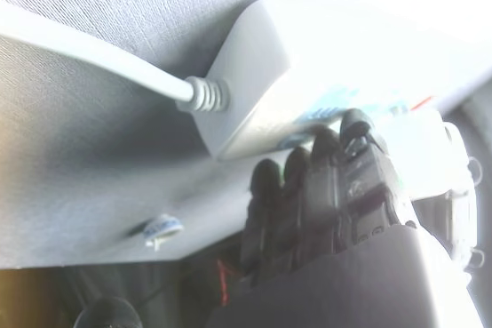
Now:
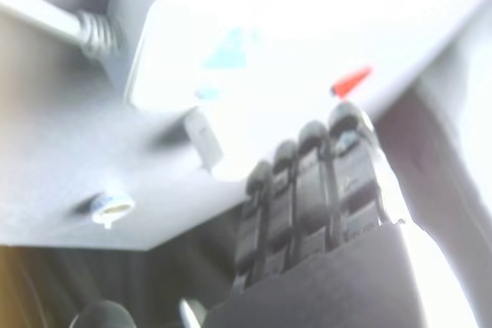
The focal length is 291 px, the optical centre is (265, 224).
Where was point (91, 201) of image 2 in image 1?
[144, 226]
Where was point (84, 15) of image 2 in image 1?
[198, 83]
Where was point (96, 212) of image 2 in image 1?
[148, 237]
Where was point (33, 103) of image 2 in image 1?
[117, 151]
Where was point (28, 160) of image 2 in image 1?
[99, 197]
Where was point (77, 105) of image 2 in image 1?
[156, 149]
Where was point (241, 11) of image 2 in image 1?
[353, 71]
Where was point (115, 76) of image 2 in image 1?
[211, 132]
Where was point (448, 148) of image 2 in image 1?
out of view
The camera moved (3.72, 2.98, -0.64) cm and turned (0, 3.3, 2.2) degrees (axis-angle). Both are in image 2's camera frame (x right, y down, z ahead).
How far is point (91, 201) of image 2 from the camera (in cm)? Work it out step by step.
Same point in image 1: (144, 226)
Lens distortion: small
With the camera's turn undone = (144, 226) rotated by (0, -3.3, -2.2) degrees = (124, 231)
Shift in x = 124 − 91 = 33 px
Pixels from centre = 124 − 265 = -141 px
Depth = (focal length × move right − pixels from centre × move ahead) / shift = (291 × 3.72 − (-141) × (-0.64)) / 33 = (1082.52 − 90.24) / 33 = 992.28 / 33 = 30.1 cm
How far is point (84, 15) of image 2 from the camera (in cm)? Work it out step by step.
Same point in image 1: (198, 83)
Lens distortion: small
With the camera's turn undone = (198, 83) rotated by (0, -3.3, -2.2) degrees = (175, 84)
Shift in x = 175 − 84 = 91 px
Pixels from centre = 175 − 265 = -90 px
Depth = (focal length × move right − pixels from centre × move ahead) / shift = (291 × 3.72 − (-90) × (-0.64)) / 91 = (1082.52 − 57.6) / 91 = 1024.92 / 91 = 11.3 cm
